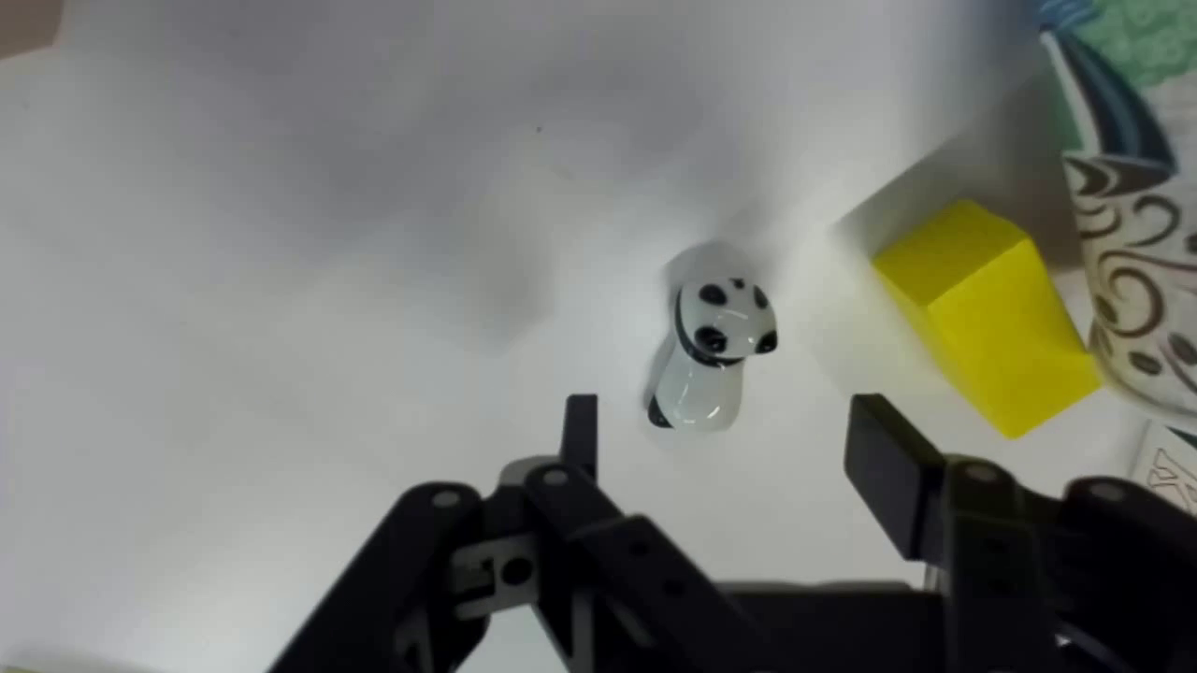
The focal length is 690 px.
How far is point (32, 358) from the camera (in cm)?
17.9
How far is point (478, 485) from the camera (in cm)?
22.3
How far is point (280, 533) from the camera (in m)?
0.22
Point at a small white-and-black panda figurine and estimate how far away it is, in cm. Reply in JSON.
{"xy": [701, 375], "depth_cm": 19.5}
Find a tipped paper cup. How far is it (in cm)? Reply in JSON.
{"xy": [1136, 272], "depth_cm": 14.9}
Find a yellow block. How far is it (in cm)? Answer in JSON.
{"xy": [1000, 326], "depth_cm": 18.0}
